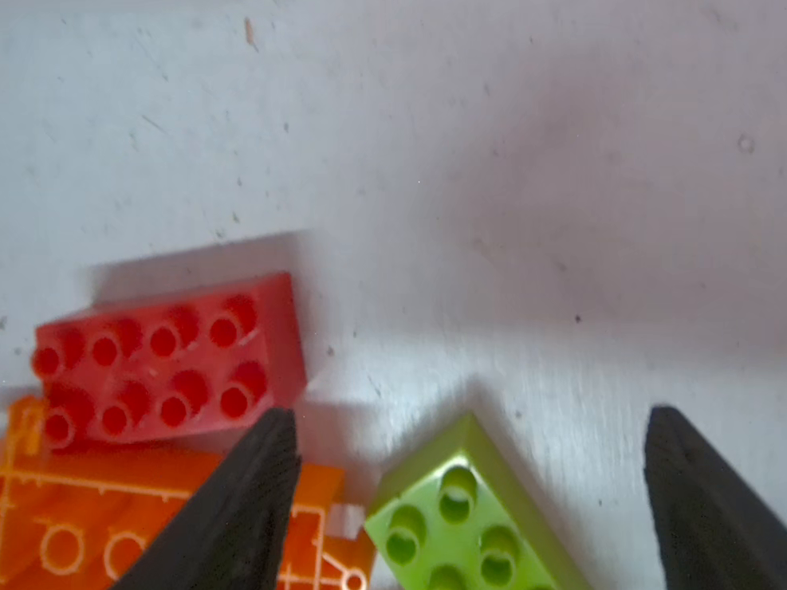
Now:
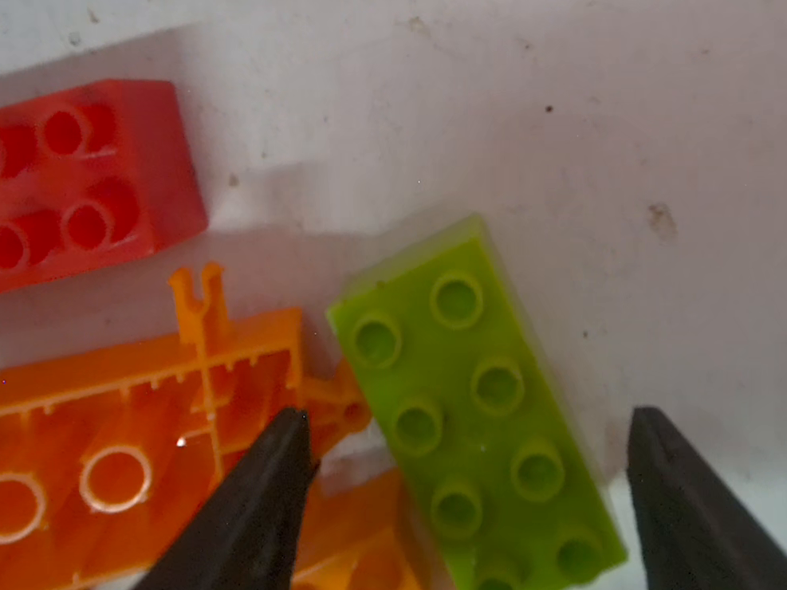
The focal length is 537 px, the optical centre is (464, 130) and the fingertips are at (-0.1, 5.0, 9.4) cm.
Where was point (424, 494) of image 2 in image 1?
out of view
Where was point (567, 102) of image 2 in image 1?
[592, 314]
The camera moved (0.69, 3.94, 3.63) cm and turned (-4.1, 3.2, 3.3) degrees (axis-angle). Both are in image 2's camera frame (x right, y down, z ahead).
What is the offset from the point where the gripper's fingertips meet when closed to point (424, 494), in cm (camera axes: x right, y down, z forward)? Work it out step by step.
In image 1: out of view, so can't triangulate
Estimated depth ≈ 9.8 cm
Right of the camera ≈ -0.7 cm
Down from the camera ≈ 6.3 cm
Offset = (right, down, depth) − fingertips = (-0.7, 6.3, 9.8) − (-0.1, 5.0, 9.4) = (-0.6, 1.3, 0.4) cm
Between the fingers? maybe
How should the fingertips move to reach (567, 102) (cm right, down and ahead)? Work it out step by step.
In image 1: (592, 314)
Lens distortion: small, but non-square pixels can throw off triangulation
Estimated depth ≈ 11.3 cm
Right of the camera = (x − centre x) × depth / focal length = (567 − 464) × 11.3 / 537 = 2.2 cm
Down from the camera = (y − centre y) × depth / focal length = (102 − 130) × 11.3 / 537 = -0.6 cm
Offset = (right, down, depth) − fingertips = (2.2, -0.6, 11.3) − (-0.1, 5.0, 9.4) = (2.3, -5.6, 1.9) cm
Between the fingers? no
